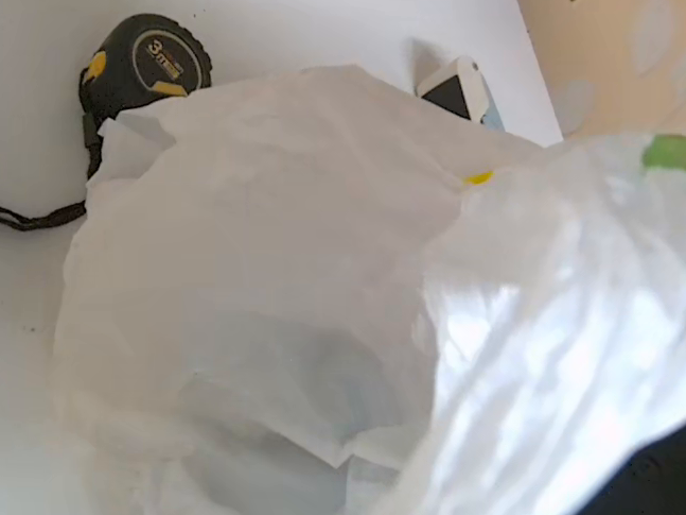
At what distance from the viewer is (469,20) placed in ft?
2.122

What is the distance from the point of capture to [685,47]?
68.4cm

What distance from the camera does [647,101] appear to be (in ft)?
2.338

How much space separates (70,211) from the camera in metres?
0.327

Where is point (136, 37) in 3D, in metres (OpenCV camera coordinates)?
(-0.103, -0.102, 0.345)

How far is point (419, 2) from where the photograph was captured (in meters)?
0.602

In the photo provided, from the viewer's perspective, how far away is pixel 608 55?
738 millimetres

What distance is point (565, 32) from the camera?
0.769 meters

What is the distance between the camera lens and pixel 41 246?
12.51 inches

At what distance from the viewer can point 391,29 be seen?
562 millimetres
